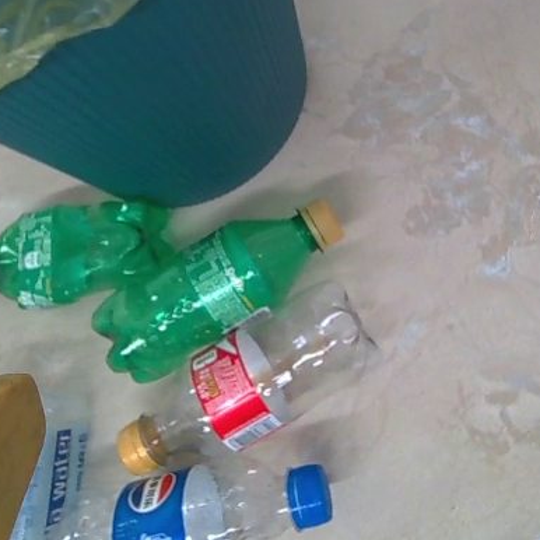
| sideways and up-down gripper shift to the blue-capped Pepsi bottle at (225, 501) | 2.0 inches to the left and 8.3 inches down. |
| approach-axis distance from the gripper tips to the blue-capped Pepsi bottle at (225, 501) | 5.0 inches. |
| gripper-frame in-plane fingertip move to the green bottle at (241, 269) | 1.7 inches to the left and 4.1 inches down. |
